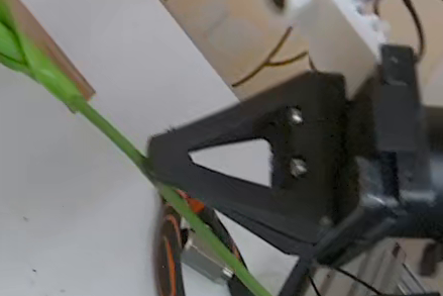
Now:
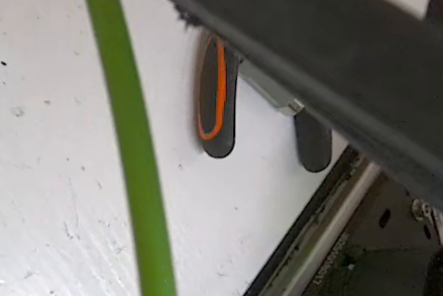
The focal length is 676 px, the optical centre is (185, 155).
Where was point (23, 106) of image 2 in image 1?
[47, 294]
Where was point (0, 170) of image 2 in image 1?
out of view
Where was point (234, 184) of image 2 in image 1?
out of view
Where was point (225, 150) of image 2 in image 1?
out of view
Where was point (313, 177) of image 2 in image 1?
out of view
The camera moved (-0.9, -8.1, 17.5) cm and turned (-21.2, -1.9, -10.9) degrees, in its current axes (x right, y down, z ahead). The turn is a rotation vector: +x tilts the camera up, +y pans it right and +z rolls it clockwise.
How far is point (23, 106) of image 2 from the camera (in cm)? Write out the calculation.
Match in image 1: (47, 294)
Lens distortion: small, but non-square pixels can throw off triangulation
Depth: about 28.2 cm
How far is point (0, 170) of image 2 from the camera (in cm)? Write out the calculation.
Match in image 1: out of view, so can't triangulate
Depth: about 27.1 cm
